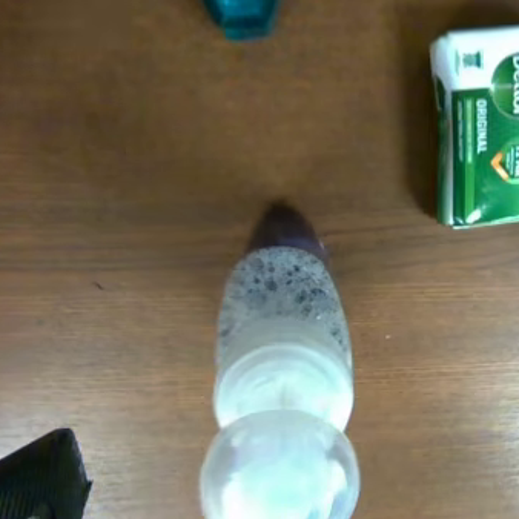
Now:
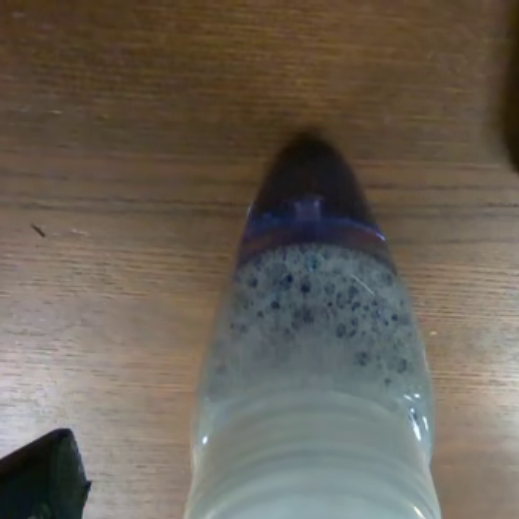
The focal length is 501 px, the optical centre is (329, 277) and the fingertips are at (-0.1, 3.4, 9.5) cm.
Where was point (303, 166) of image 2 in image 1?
[276, 223]
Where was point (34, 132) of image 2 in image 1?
[97, 219]
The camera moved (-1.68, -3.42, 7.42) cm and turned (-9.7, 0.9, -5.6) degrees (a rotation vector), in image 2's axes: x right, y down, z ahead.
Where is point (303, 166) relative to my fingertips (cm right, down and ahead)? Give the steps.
Match in image 1: (276, 223)
Lens distortion: small
Without the rotation = (276, 223) rotated by (9.7, -0.9, 5.6) degrees = (276, 129)
Parallax in y = 129 - 166 = -37 px
Pixels from centre = 129 - 277 = -148 px
Depth = (focal length * move down - pixels from centre * move ahead) / parallax = (501 * (-3.42) - (-148) * 7.42) / (-37) = (-1713.42 - (-1098.16)) / (-37) = -615.26 / (-37) = 16.6 cm
Right of the camera = (x - centre x) * depth / focal length = (303 - 329) * 16.6 / 501 = -0.9 cm
Down from the camera = (y - centre y) * depth / focal length = (166 - 277) * 16.6 / 501 = -3.7 cm
From the fingertips = (right, down, depth) - fingertips = (-0.9, -3.7, 16.6) - (-0.1, 3.4, 9.5) = (-0.8, -7.1, 7.1) cm
If I closed now, would that point be between the fingertips? no
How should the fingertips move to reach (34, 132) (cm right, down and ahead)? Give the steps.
Match in image 1: (97, 219)
Lens distortion: small
Without the rotation = (97, 219) rotated by (9.7, -0.9, 5.6) degrees = (89, 106)
Parallax in x = 89 - 34 = 55 px
Pixels from centre = 89 - 329 = -240 px
Depth = (focal length * move right - pixels from centre * move ahead) / parallax = (501 * (-1.68) - (-240) * 7.42) / 55 = (-841.68 - (-1780.8)) / 55 = 939.12 / 55 = 17.1 cm
Right of the camera = (x - centre x) * depth / focal length = (34 - 329) * 17.1 / 501 = -10.1 cm
Down from the camera = (y - centre y) * depth / focal length = (132 - 277) * 17.1 / 501 = -4.9 cm
From the fingertips = (right, down, depth) - fingertips = (-10.1, -4.9, 17.1) - (-0.1, 3.4, 9.5) = (-10.0, -8.3, 7.6) cm
If I closed now, would that point be between the fingertips? no
